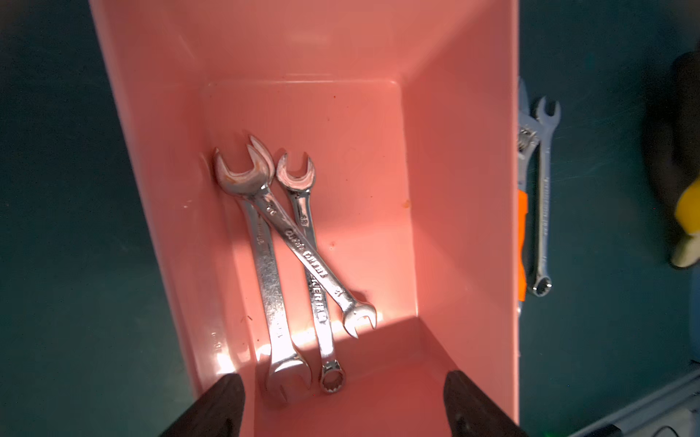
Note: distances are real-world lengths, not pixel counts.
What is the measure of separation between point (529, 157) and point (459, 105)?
12.8 centimetres

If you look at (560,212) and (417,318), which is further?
(560,212)

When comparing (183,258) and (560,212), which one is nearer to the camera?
(183,258)

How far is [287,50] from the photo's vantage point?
129mm

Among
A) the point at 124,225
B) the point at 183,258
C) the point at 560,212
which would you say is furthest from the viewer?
the point at 560,212

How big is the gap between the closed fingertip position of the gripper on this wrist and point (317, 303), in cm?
9.0

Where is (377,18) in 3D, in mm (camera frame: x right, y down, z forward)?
(14, -91, 116)

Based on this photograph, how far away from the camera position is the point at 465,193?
14.5cm

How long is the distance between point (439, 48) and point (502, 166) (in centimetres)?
7.4

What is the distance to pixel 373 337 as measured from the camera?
0.665 feet

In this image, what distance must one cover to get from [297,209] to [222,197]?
0.047 meters

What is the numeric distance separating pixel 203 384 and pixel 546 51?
33.3cm

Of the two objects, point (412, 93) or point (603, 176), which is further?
point (603, 176)

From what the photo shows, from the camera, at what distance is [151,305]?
15.4cm

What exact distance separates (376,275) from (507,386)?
102 millimetres

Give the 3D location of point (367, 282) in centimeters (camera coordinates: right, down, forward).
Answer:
(1.6, 4.3, 19.5)

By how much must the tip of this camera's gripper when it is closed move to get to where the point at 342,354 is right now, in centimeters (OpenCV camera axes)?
(-0.4, 4.7, 10.1)

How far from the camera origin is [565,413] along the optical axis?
0.981ft

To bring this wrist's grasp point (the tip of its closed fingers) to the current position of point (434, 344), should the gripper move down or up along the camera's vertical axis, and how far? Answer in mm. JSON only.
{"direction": "down", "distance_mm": 42}

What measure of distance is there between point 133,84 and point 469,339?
0.683 ft

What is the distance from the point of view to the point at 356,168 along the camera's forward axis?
0.591 ft

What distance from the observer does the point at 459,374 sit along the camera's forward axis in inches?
3.33

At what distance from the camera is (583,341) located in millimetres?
289

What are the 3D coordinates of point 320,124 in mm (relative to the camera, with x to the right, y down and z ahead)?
(-18, -64, 168)

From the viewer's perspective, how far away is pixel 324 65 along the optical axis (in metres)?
0.150

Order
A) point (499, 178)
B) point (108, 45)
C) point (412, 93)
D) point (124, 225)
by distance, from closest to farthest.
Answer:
point (108, 45)
point (499, 178)
point (124, 225)
point (412, 93)

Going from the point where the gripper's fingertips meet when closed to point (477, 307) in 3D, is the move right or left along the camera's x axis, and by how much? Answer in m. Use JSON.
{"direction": "right", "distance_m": 0.081}
